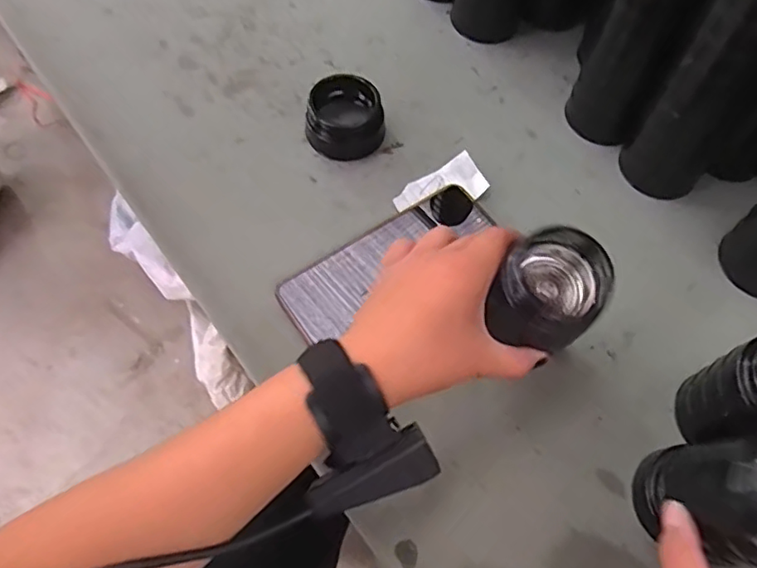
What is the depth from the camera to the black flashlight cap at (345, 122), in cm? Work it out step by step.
Edge pixels: (345, 74), (345, 161)
Actual size parallel to the image plane ≈ 7.0 cm
Size in the image = 161 - 74 = 87 px
Focal length ≈ 590 px
Distance from the camera = focal length * actual size / size in the image = 590 * 7.0 / 87 = 47.5 cm
